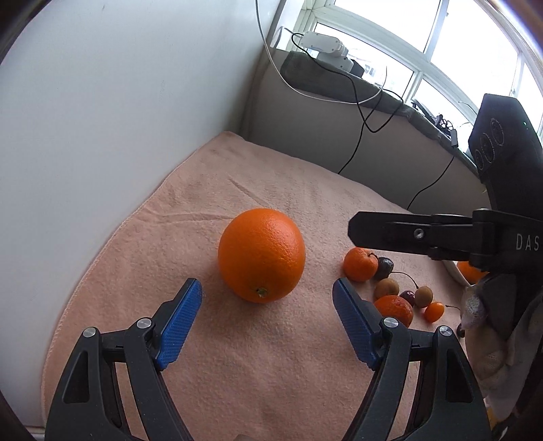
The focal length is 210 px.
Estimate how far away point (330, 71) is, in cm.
33.3
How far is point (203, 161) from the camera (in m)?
0.261
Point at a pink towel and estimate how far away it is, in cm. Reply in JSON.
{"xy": [278, 371], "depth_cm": 11.7}
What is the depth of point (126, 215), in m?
0.159
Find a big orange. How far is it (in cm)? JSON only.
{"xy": [261, 247], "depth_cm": 12.8}
